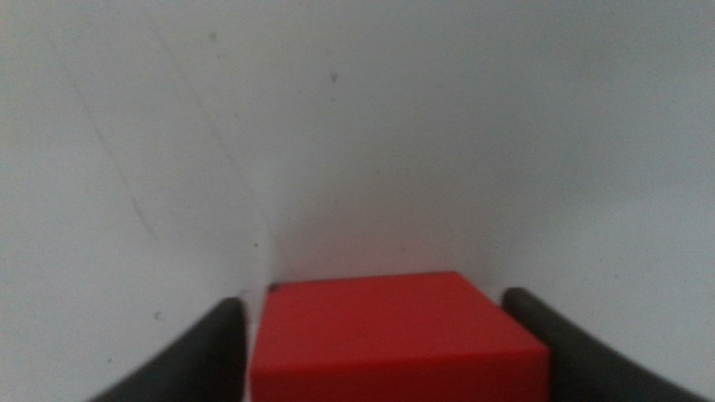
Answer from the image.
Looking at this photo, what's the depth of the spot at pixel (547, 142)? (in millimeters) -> 143 mm
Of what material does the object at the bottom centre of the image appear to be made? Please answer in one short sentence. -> It appears to be made of smooth plastic.
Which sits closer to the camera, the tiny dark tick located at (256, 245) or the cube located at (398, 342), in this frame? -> the cube
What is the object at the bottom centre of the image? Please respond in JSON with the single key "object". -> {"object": "red block"}
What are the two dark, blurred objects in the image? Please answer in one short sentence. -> They appear to be the fingers of a gripper.
